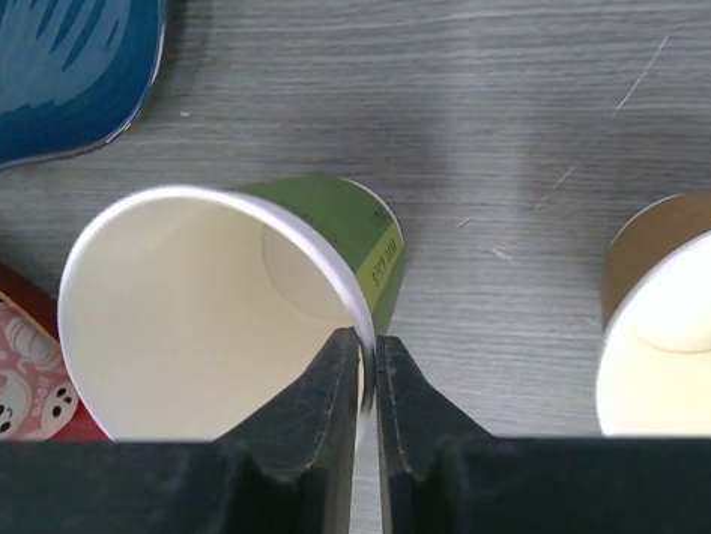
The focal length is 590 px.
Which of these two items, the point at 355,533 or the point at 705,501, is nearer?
the point at 705,501

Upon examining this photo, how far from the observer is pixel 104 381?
0.168 metres

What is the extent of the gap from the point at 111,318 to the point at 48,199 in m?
0.141

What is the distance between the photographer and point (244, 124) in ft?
0.801

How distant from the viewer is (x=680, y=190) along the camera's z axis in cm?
20.9

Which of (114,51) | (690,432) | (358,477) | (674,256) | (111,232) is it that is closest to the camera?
(674,256)

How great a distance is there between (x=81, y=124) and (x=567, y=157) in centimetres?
18.8

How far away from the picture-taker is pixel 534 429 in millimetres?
252

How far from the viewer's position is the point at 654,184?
0.211 meters

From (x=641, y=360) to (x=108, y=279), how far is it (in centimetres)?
18.1

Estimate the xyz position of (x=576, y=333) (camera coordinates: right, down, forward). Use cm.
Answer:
(8.9, 2.7, 23.5)

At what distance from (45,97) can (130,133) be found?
0.112 ft

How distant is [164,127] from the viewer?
25.4 centimetres

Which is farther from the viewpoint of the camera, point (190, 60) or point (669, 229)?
point (190, 60)

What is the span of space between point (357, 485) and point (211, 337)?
0.128 m

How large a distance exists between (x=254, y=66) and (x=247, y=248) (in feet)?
0.242

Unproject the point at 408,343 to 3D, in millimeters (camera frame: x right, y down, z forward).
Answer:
(23, 33, 255)

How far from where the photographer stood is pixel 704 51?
7.66 inches

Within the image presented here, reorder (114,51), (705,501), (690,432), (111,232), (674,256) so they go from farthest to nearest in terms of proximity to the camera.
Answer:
(114,51)
(690,432)
(111,232)
(674,256)
(705,501)

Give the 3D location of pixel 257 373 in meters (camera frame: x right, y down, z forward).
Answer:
(-0.034, 0.037, 0.207)

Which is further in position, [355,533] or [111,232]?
[355,533]

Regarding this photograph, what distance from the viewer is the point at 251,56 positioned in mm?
235

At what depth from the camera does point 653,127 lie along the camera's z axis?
205 millimetres
